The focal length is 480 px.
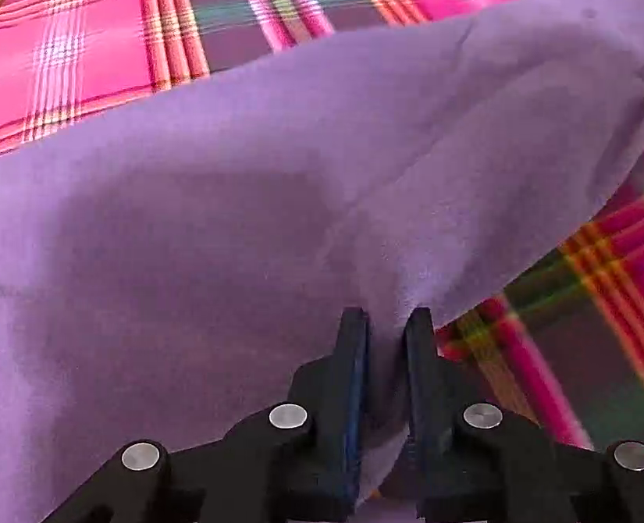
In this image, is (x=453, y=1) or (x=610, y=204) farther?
(x=453, y=1)

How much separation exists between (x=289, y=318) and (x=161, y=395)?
0.047 meters

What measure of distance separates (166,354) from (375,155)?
98 millimetres

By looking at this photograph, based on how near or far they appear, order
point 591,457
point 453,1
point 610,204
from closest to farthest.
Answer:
point 591,457
point 610,204
point 453,1

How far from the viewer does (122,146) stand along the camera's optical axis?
17.4 cm

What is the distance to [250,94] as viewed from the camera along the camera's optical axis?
184 millimetres

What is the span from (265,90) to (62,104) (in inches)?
4.69

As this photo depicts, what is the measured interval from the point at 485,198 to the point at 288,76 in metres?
0.093

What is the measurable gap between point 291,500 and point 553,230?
133mm

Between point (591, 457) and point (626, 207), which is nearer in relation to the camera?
point (591, 457)

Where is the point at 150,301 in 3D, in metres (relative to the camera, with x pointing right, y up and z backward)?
(-0.056, -0.014, -0.151)

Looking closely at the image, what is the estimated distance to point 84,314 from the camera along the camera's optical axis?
14.9 cm

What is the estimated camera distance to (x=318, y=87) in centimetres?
18.2

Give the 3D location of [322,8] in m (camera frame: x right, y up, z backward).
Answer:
(-0.004, 0.153, -0.266)

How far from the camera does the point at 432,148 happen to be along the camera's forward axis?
0.547ft

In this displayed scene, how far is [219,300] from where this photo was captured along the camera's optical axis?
150 millimetres

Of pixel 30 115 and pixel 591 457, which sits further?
pixel 30 115

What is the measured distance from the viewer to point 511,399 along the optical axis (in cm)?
15.9

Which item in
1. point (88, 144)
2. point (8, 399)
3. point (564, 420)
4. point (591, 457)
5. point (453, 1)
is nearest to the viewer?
point (591, 457)

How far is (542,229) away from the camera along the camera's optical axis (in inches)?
6.20

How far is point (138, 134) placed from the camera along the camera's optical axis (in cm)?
17.7

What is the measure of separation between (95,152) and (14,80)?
119 millimetres

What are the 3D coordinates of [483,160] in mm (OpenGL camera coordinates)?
(57, 35, -160)
